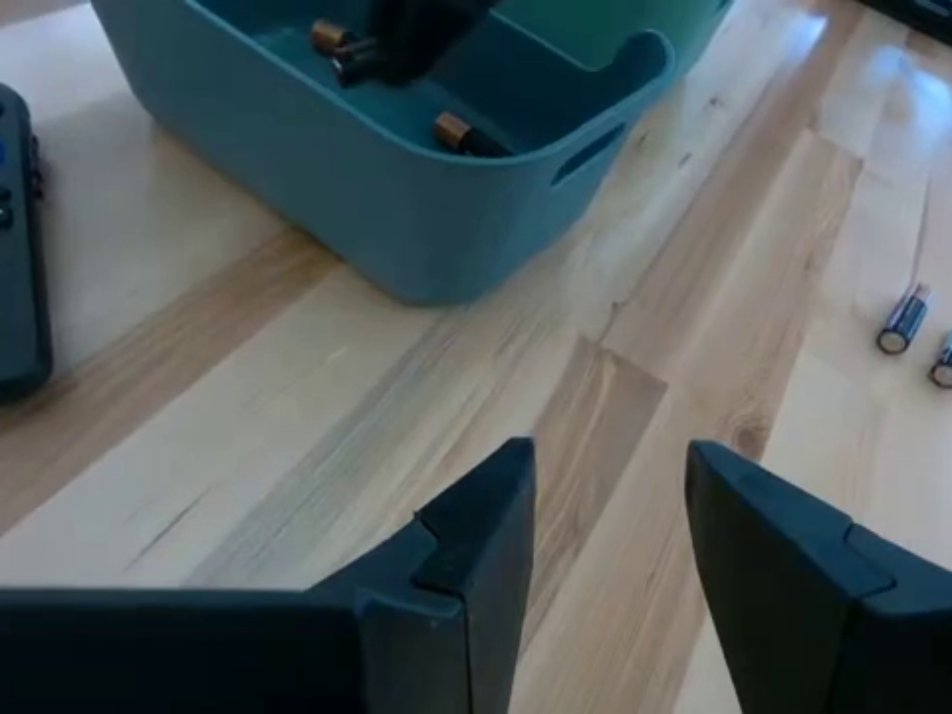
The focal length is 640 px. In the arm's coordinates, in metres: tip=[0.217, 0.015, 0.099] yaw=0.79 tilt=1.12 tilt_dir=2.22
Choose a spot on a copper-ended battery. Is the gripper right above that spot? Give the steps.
Copper-ended battery: at (459, 135)
Spot straight below the gripper: (500, 656)
Gap right in the image: about -0.038 m
Gap up in the image: about 0.219 m
Image right, in the arm's axes = (cos(yaw), sin(yaw)) = (cos(0.79), sin(0.79)) = (0.704, 0.710)
Image up, in the arm's axes = (-sin(yaw), cos(yaw)) = (-0.710, 0.704)
Move = gap right * image right + gap up * image up = -0.038 * (0.704, 0.710) + 0.219 * (-0.710, 0.704) = (-0.182, 0.127) m
New position = tip + move = (0.217, 0.015) + (-0.182, 0.127) = (0.035, 0.142) m
Distance to move = sqrt((-0.182)^2 + 0.127^2) = 0.222 m
Lined up (within 0.02 m)? 0.222 >= 0.02, so no
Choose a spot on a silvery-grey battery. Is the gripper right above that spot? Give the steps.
Silvery-grey battery: at (949, 373)
Spot straight below the gripper: (500, 656)
Gap right in the image: about 0.194 m
Gap up in the image: about 0.132 m
Image right, in the arm's axes = (cos(yaw), sin(yaw)) = (cos(0.79), sin(0.79)) = (0.704, 0.710)
Image up, in the arm's axes = (-sin(yaw), cos(yaw)) = (-0.710, 0.704)
Move = gap right * image right + gap up * image up = 0.194 * (0.704, 0.710) + 0.132 * (-0.710, 0.704) = (0.043, 0.231) m
New position = tip + move = (0.217, 0.015) + (0.043, 0.231) = (0.260, 0.246) m
Distance to move = sqrt(0.043^2 + 0.231^2) = 0.235 m
Lined up (within 0.02 m)? 0.235 >= 0.02, so no
